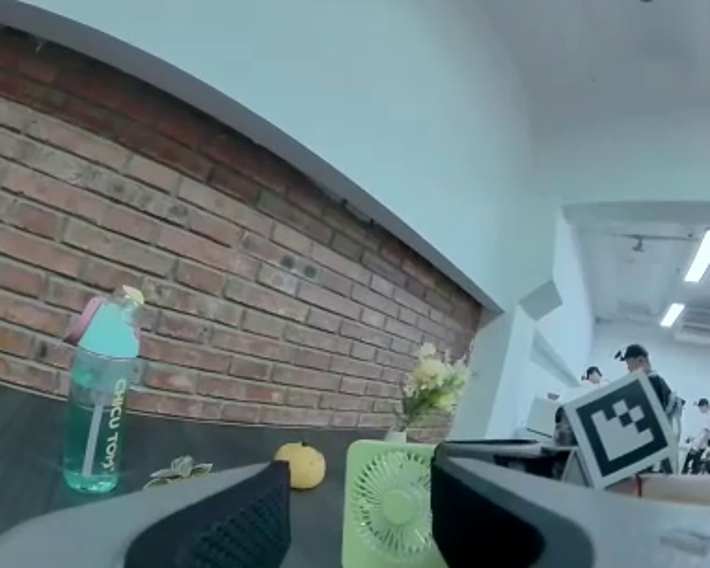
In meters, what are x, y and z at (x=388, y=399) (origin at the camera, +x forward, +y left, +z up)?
(1.014, -0.128, -0.443)

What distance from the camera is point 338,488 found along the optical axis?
1.546 feet

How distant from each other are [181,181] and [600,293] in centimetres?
567.4

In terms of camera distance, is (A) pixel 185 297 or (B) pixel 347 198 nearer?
(A) pixel 185 297

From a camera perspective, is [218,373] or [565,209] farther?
[565,209]

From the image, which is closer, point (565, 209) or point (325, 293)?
point (325, 293)

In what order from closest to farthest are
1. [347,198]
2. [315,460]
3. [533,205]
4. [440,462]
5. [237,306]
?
[440,462] → [315,460] → [237,306] → [347,198] → [533,205]

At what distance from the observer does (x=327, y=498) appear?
427mm

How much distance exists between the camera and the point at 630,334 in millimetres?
4054

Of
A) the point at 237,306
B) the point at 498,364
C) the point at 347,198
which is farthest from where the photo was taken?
the point at 498,364

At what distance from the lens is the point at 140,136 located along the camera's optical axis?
1.670 ft

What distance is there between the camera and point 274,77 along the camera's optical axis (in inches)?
22.16

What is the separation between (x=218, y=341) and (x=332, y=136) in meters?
0.566

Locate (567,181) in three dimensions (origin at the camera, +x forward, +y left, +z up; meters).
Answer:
(1.435, -1.267, 0.661)

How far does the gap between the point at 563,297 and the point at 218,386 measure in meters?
1.789

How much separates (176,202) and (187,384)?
41.4 cm

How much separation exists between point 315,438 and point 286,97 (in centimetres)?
86.5

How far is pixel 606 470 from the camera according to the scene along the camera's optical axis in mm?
120

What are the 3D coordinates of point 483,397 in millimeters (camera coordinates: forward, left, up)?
(1274, -658, -571)

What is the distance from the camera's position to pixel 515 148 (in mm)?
1454

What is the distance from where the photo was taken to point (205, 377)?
0.606 metres

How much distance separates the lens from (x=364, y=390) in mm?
930

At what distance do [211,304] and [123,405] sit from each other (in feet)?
1.164
